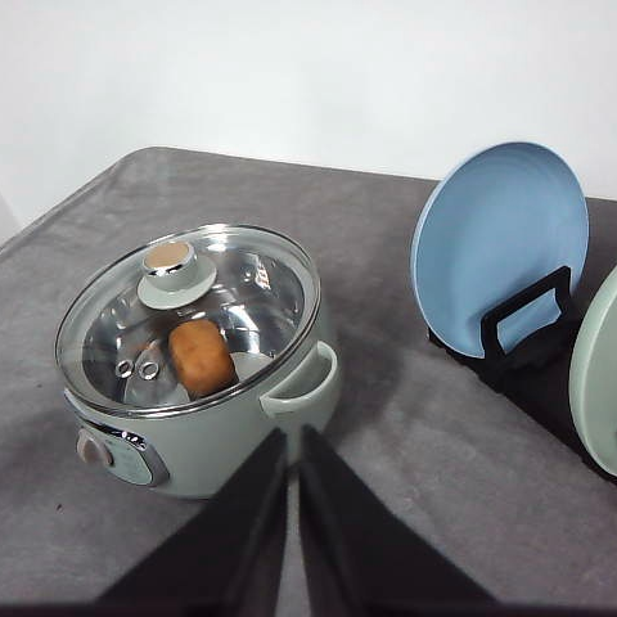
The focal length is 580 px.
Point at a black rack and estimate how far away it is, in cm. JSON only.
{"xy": [530, 375], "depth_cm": 54.6}
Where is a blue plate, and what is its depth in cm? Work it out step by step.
Pixel: (504, 221)
Opposite edges: (418, 300), (578, 181)
Size in the image = √((578 - 418)² + (300 - 181)²) = 199 px
Real size ≈ 19.3 cm
Distance from the camera = focal length · real size / size in the image = 580 · 19.3 / 199 = 56.3 cm
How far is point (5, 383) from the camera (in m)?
0.701
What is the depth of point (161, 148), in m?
1.119
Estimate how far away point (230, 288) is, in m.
0.600
